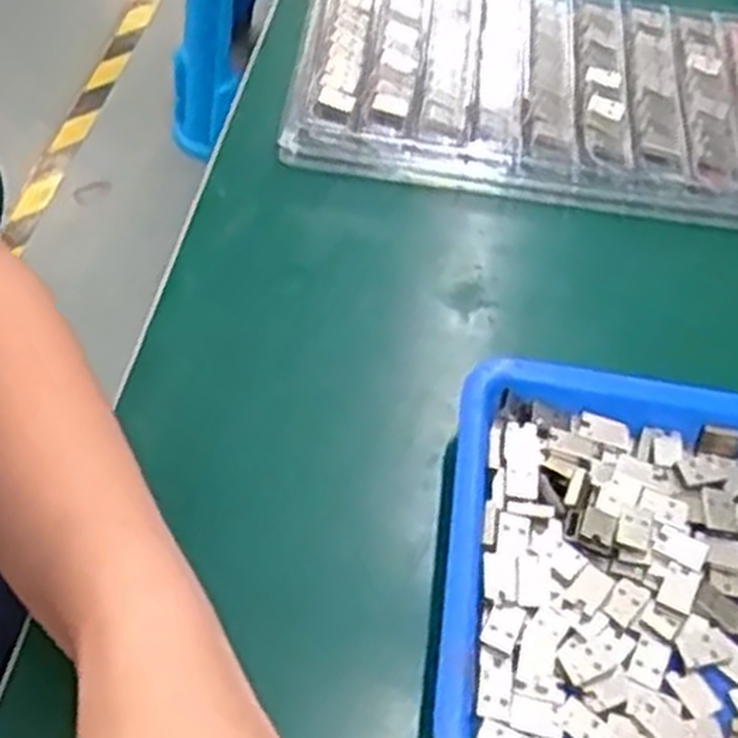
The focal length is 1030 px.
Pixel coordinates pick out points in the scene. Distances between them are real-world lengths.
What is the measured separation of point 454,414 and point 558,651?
0.11m

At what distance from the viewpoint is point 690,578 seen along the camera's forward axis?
38.7 centimetres

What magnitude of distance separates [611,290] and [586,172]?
0.222ft

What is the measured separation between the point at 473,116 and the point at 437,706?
1.044ft

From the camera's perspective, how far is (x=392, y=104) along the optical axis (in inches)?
21.06

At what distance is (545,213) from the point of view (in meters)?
0.52

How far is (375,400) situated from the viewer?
0.44 metres

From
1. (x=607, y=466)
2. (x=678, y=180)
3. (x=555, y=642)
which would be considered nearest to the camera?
(x=555, y=642)

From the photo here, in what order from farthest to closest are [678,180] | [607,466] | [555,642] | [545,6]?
[545,6] > [678,180] > [607,466] > [555,642]

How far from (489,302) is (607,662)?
0.582 ft

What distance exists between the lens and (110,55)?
1.86 meters

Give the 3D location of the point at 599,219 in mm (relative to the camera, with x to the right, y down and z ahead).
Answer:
(116, -76, 522)

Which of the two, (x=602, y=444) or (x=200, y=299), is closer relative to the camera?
(x=602, y=444)

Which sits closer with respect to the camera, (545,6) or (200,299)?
(200,299)

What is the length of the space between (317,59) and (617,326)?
0.21 m

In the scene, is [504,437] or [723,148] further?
[723,148]

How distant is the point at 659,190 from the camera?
51.9 cm

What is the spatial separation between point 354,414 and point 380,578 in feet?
0.23

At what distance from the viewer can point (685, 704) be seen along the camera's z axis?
0.36m

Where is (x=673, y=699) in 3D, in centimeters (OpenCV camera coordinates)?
(10.5, 11.4, 36.6)

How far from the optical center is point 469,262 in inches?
19.52

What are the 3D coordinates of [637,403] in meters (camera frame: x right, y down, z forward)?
(0.109, 0.014, 0.426)

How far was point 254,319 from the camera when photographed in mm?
465
